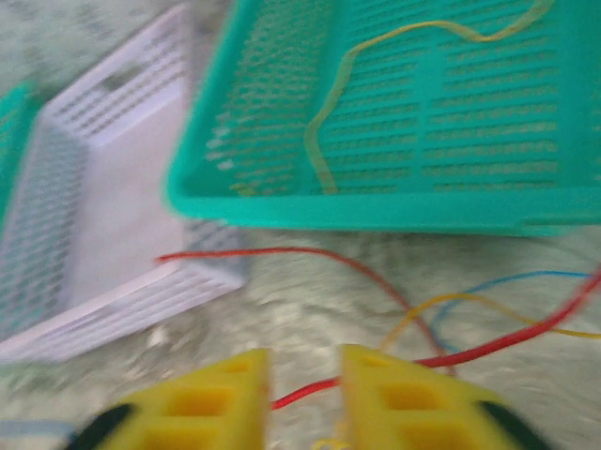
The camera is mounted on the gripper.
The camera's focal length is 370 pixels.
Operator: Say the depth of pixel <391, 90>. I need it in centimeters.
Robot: about 31.0 centimeters
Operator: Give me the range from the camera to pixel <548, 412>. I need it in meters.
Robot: about 0.178 meters
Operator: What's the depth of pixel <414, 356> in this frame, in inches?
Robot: about 8.6 inches
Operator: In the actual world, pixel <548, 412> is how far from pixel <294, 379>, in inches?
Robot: about 5.7 inches
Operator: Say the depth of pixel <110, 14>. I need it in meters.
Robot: about 0.476 meters
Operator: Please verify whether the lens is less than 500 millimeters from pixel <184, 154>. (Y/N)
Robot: Y
